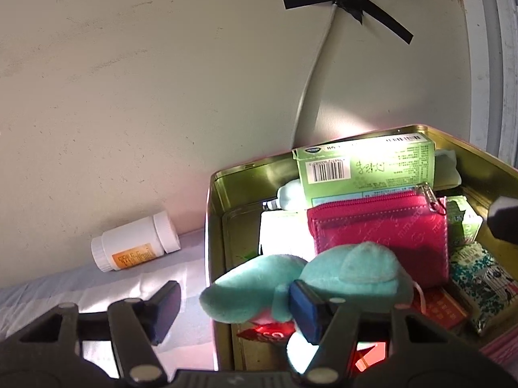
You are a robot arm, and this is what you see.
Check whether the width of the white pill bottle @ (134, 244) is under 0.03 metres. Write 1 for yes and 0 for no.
0
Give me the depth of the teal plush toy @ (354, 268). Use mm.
The camera is 124 millimetres from the teal plush toy @ (354, 268).
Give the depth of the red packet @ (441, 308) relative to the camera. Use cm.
Somewhere near 16.1 centimetres.
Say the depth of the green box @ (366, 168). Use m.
Roughly 0.229 metres.
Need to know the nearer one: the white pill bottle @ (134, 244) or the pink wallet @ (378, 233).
The pink wallet sits closer.
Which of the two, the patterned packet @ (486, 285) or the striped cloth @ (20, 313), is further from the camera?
The striped cloth, it's more distant.
